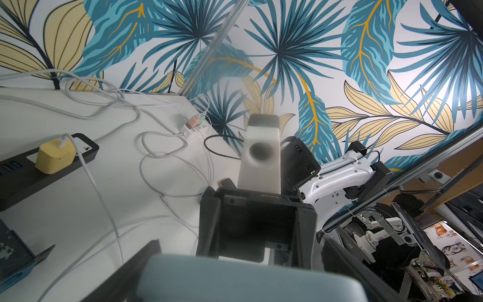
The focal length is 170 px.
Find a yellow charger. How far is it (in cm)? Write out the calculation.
Pixel: (56, 156)
Endpoints: (48, 142), (60, 169)
Apparent size = √((60 − 48)² + (169 − 142)²) = 30 px
Physical size ≈ 4.5 cm
Distance from the camera = focal length × physical size / apparent size = 170 × 4.5 / 30 = 25.5 cm
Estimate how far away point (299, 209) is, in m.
0.165
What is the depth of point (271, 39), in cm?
76.2
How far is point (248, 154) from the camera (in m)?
0.159
